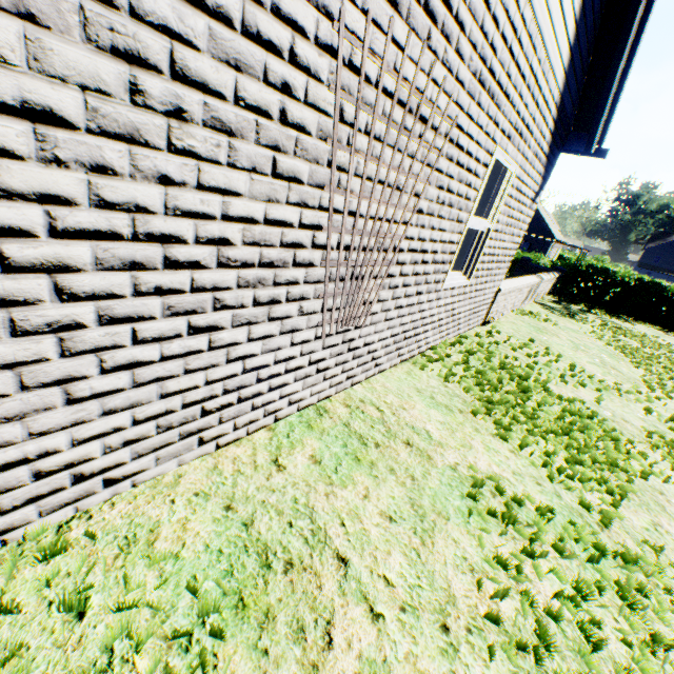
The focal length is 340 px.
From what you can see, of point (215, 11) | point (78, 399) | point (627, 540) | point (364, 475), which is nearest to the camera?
point (215, 11)

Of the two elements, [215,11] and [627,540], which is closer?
[215,11]

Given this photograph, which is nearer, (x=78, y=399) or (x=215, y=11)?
(x=215, y=11)

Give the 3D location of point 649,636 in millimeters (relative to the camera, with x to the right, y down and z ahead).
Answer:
(1750, 1679, 1889)

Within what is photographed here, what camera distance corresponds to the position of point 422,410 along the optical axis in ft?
11.0

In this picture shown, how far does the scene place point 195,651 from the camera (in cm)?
123

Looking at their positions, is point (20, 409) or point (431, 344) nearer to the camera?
point (20, 409)

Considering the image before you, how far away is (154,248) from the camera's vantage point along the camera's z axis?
4.58ft

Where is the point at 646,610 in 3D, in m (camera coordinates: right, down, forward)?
(1.88, 1.66, 2.05)

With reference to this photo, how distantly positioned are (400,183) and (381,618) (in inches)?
104

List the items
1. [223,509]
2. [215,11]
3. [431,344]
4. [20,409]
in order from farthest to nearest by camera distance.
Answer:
1. [431,344]
2. [223,509]
3. [20,409]
4. [215,11]

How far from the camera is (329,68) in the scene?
1647mm

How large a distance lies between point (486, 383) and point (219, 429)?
3253mm

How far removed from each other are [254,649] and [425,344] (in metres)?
3.90

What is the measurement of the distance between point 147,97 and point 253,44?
19.6 inches

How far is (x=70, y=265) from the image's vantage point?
1.21 m

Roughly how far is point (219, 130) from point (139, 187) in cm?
41

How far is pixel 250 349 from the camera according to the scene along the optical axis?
2.09 meters

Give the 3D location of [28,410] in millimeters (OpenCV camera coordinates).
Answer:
(-1198, 285, 1311)

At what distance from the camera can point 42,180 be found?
106cm

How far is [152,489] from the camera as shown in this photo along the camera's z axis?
188 cm

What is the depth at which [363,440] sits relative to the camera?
2701 millimetres

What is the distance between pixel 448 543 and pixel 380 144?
2.49 m
